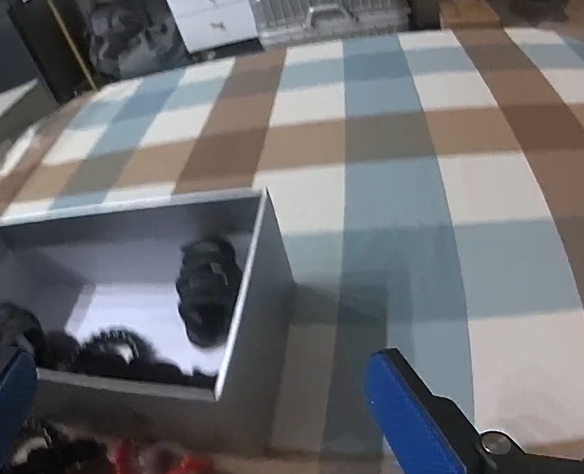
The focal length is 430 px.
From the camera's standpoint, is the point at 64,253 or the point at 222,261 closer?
the point at 222,261

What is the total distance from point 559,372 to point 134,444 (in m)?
0.190

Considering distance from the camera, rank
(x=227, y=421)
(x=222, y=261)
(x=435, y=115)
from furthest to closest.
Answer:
(x=435, y=115)
(x=222, y=261)
(x=227, y=421)

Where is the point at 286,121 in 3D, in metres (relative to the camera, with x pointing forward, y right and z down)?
(0.350, -0.003, -0.095)

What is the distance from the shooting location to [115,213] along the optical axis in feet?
0.680

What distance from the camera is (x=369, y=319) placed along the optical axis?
20.5 centimetres

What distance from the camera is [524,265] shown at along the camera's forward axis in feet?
0.672

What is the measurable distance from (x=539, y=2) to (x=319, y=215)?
199.6cm

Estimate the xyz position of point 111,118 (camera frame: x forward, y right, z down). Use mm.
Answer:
(444, -201, -136)

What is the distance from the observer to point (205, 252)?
0.639 feet

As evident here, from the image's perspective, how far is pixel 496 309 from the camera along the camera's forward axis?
0.629 feet

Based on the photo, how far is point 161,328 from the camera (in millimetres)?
222

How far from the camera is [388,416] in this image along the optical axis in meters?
0.103

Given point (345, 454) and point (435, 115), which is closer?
point (345, 454)

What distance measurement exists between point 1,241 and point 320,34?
3.945 feet

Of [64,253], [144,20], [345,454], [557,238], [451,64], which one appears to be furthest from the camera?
[144,20]

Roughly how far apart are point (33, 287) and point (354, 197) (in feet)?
0.726

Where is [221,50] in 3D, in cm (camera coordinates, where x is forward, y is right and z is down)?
(157.9, -25.4, -74.0)

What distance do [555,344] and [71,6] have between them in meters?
2.254

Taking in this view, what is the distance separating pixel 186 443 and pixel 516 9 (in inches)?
78.03

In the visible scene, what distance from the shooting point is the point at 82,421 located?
169 mm

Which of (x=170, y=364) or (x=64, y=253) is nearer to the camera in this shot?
(x=170, y=364)

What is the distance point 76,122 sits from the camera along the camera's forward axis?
0.461 meters
